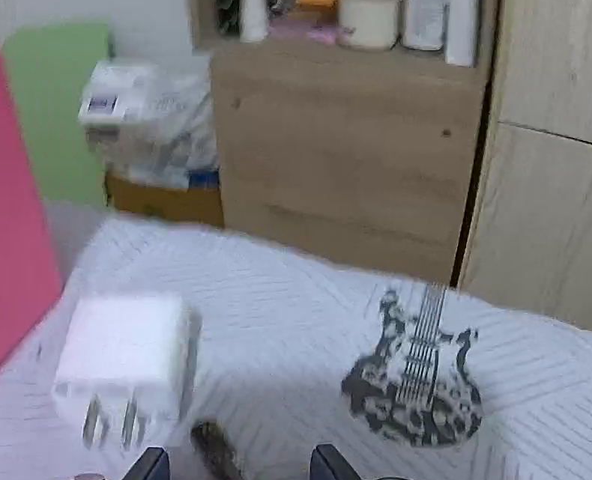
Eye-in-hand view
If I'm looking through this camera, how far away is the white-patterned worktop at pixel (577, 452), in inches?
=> 7 in.
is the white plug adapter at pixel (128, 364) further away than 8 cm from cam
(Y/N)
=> Y.
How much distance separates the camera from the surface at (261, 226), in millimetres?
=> 1077 mm.
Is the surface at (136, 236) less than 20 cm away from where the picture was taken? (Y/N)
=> N.
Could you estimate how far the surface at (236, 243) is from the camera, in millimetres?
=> 261 mm.
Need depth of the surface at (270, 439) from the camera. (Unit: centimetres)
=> 17 cm.
